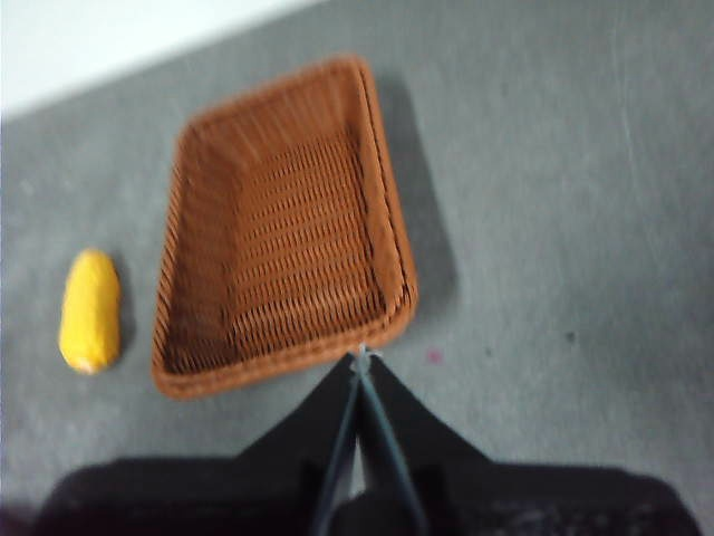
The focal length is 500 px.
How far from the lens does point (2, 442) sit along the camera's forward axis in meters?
0.440

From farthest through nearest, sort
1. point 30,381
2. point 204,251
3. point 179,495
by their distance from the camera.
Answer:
point 30,381, point 204,251, point 179,495

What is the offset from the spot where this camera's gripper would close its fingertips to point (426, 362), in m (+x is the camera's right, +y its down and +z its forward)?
(0.042, 0.040, 0.213)

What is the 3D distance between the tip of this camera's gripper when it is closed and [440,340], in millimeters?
224

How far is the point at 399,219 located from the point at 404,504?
28.1 cm

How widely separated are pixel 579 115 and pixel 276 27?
401 millimetres

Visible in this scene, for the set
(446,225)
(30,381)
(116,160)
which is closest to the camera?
(446,225)

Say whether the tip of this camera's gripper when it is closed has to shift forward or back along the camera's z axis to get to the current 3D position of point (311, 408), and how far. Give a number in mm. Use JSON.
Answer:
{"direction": "back", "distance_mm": 38}

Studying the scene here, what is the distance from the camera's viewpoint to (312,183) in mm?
456

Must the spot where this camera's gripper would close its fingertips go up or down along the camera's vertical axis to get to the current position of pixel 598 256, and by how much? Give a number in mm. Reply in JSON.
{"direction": "up", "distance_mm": 33}

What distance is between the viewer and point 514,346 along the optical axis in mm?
332

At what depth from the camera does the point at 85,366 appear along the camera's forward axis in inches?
17.03

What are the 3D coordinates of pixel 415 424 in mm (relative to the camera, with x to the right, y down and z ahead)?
(9, 29, 91)

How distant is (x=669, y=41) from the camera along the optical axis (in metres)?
0.412

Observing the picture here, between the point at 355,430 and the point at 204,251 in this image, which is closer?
the point at 355,430

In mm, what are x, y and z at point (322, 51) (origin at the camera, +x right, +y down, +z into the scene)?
(-48, -240, 564)

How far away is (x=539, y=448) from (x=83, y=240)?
49.1 cm

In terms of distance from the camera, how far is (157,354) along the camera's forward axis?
35.0cm

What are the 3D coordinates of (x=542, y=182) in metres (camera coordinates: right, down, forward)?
(0.135, -0.064, 0.385)

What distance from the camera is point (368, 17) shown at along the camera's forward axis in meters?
0.569

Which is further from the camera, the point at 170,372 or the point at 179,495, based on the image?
the point at 170,372

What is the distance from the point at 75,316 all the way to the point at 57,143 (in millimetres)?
333

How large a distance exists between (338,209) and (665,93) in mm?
271

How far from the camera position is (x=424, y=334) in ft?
1.167

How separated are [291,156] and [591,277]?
0.286 metres

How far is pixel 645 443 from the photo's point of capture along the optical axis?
284 millimetres

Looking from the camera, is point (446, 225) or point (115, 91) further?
point (115, 91)
